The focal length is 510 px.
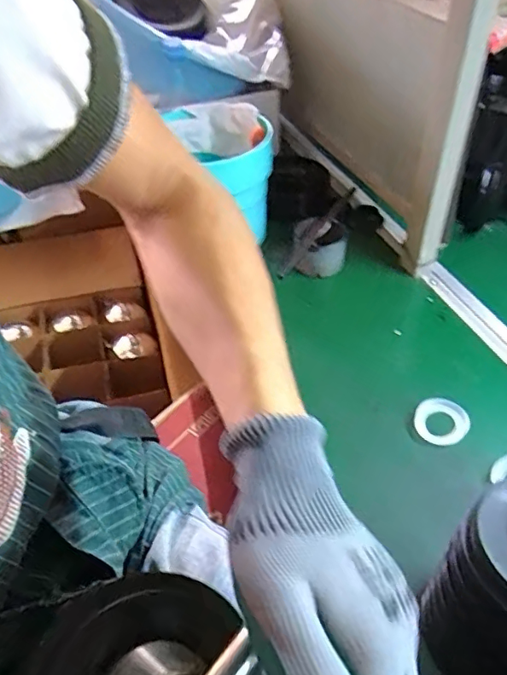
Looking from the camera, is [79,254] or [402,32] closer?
[402,32]

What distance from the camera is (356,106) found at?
0.913m

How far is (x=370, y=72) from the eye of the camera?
2.802 ft

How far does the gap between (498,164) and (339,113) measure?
31.2 centimetres

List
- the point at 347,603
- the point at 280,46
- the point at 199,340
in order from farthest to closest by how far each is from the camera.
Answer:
the point at 280,46 → the point at 199,340 → the point at 347,603

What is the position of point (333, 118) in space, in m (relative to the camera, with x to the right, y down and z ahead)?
(0.150, -0.393, 0.990)

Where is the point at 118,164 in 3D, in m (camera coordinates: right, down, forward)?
(-0.079, -0.101, 0.326)

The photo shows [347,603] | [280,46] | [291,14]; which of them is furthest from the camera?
[291,14]

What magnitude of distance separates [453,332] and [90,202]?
0.831m

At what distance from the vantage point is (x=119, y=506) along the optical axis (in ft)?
1.339

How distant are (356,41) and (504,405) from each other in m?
0.641

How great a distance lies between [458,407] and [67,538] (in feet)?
1.411

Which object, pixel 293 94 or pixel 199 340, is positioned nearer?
pixel 199 340

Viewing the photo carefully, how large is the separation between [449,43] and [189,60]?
1.516 feet

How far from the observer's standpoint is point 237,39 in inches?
36.59

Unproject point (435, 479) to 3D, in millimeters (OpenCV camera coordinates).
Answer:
(197, 154, 528)

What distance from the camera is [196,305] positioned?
0.309m

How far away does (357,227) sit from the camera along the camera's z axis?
85.4 centimetres

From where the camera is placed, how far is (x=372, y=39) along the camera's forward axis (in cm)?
83.3

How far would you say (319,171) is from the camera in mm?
971

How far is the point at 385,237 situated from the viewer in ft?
2.761

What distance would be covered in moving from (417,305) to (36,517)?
1.832 feet

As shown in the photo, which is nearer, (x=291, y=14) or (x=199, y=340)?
(x=199, y=340)
